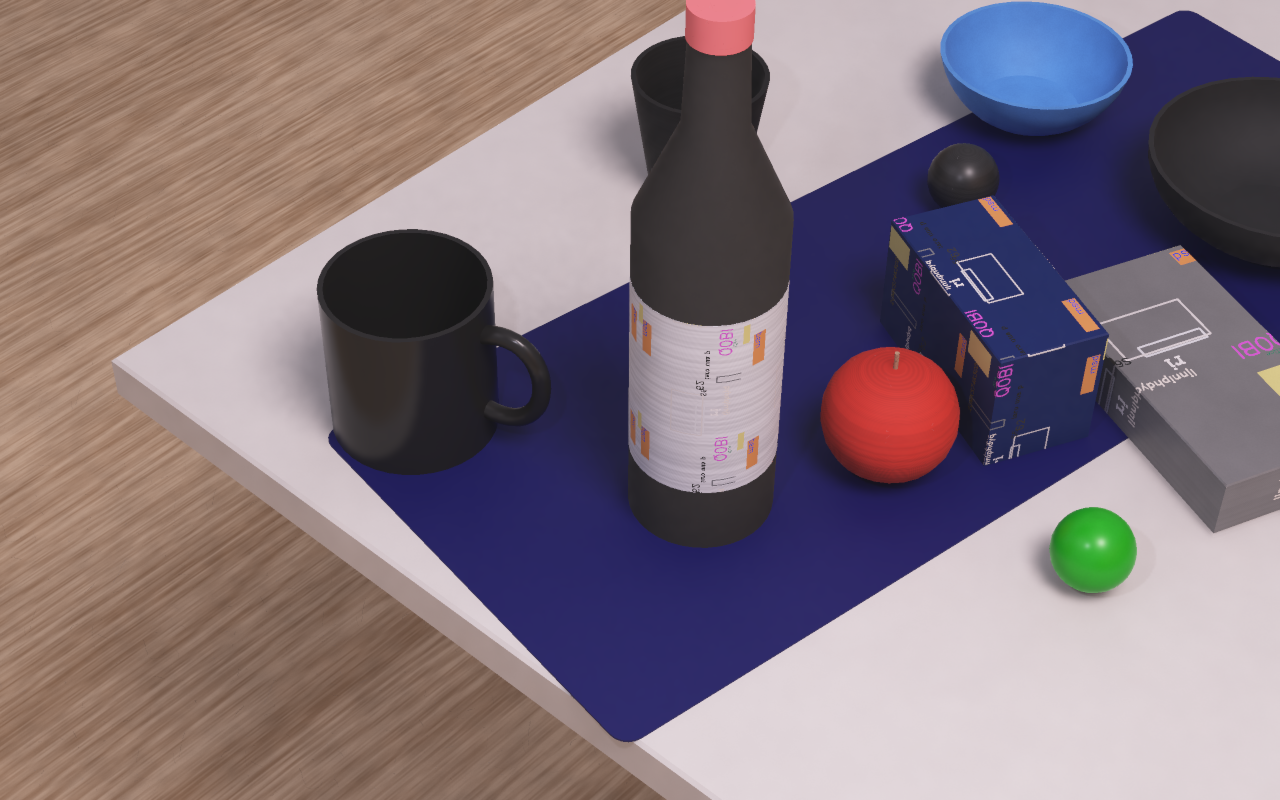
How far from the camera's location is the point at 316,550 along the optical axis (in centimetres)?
208.0

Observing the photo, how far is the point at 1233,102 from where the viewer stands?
52.91 inches

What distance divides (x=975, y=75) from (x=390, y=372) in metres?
0.498

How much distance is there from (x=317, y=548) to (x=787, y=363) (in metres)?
0.961

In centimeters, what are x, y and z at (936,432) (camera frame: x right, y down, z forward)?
(15.1, 1.7, 111.2)

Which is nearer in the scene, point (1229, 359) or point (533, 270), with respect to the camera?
point (1229, 359)

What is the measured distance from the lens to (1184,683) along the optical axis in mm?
1054

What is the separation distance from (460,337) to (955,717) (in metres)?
0.308

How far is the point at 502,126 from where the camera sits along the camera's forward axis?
138.1 centimetres

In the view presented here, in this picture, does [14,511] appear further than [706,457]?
Yes

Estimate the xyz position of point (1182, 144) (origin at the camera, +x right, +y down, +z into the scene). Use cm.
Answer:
(33.1, -15.6, 133.3)

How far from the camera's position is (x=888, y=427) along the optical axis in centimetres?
110.5

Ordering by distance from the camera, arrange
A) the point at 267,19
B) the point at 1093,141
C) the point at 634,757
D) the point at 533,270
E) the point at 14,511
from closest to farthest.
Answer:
1. the point at 634,757
2. the point at 533,270
3. the point at 1093,141
4. the point at 14,511
5. the point at 267,19

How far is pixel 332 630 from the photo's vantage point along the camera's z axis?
200.7 cm

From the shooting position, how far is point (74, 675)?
1965 mm

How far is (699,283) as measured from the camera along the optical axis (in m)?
0.996

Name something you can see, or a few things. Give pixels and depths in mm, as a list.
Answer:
- bottle (708, 302): 1003 mm
- box (994, 327): 1128 mm

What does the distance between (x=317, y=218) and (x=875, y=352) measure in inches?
55.77
